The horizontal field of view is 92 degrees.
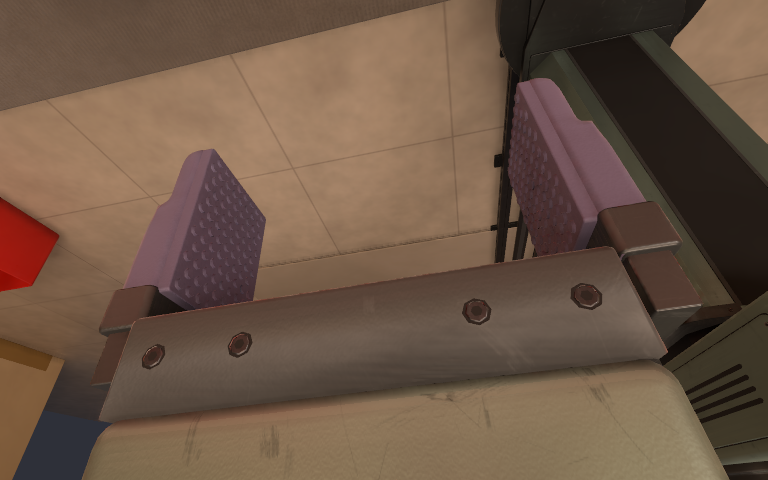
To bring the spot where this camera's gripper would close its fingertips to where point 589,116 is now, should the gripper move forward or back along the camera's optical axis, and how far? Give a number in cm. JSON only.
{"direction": "forward", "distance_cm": 56.0}

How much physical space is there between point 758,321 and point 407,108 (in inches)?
42.93

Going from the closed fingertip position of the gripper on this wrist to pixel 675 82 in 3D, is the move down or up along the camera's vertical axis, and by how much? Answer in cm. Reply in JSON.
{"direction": "up", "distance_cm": 26.6}

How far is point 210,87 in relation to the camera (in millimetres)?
1113

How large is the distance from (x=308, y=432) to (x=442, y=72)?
1.20 metres

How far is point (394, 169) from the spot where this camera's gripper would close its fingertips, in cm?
132.4

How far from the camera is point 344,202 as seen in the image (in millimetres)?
1565

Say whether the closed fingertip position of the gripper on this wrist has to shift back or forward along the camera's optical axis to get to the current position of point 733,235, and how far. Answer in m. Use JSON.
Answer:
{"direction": "forward", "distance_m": 0.376}

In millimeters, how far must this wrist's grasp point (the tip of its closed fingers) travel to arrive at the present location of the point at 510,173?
50

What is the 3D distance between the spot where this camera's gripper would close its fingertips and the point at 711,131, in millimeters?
743

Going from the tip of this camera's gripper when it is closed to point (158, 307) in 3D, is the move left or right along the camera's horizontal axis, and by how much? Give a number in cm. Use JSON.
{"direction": "left", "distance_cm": 4.9}

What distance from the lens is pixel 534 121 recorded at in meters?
0.10

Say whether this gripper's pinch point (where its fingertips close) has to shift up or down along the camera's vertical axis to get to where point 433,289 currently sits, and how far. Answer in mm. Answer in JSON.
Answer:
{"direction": "down", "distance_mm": 36}

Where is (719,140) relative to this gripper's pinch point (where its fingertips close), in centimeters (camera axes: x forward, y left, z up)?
(46.9, -54.6, 13.3)

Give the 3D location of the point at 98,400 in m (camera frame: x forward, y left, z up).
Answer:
(3.783, 2.918, -1.640)

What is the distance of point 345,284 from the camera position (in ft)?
6.91

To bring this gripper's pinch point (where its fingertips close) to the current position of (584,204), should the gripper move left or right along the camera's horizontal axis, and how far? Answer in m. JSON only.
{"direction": "right", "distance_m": 0.047}

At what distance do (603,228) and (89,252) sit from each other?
220.0cm

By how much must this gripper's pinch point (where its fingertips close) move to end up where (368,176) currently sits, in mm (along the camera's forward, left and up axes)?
(1322, 56, 222)

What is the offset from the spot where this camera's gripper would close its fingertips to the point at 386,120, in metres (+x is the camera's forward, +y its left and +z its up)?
(1.117, -0.013, 0.375)
